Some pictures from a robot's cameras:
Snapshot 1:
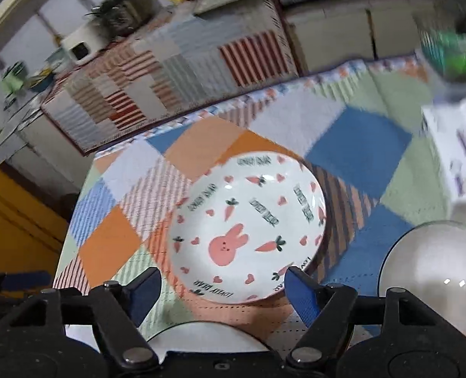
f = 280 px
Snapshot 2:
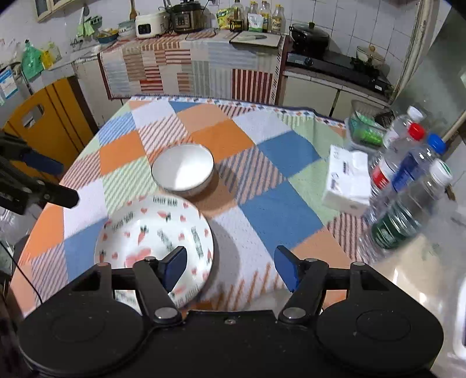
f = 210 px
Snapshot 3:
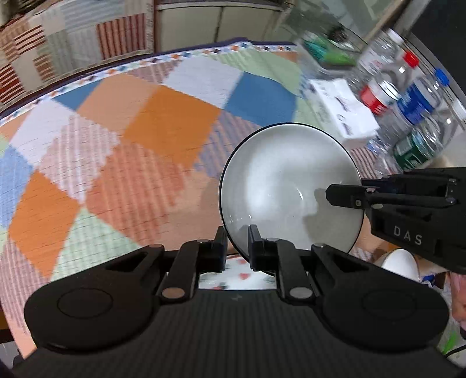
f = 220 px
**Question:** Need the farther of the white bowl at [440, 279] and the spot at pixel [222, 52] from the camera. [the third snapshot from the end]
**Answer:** spot at pixel [222, 52]

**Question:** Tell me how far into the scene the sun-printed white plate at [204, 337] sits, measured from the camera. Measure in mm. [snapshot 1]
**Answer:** 251

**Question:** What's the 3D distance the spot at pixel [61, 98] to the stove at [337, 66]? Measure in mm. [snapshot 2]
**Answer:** 1368

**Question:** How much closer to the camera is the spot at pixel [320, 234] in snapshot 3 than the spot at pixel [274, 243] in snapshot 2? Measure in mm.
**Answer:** 183

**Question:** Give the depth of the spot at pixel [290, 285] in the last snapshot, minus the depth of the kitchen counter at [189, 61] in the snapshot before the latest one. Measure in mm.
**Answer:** -1064

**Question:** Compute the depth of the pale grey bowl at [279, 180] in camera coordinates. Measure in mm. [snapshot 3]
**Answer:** 183

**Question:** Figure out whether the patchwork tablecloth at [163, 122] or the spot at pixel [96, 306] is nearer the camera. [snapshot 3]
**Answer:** spot at pixel [96, 306]

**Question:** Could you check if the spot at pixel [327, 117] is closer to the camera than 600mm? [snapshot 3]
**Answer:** Yes.

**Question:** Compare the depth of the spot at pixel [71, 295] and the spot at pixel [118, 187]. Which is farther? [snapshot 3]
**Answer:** spot at pixel [118, 187]

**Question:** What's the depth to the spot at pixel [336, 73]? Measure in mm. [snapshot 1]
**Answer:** 448

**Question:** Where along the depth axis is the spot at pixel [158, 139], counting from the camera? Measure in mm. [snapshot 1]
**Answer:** 552

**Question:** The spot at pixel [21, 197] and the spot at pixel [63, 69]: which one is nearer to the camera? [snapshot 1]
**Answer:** spot at pixel [21, 197]

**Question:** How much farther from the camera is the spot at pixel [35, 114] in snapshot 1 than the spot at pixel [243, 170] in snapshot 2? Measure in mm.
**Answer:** 910

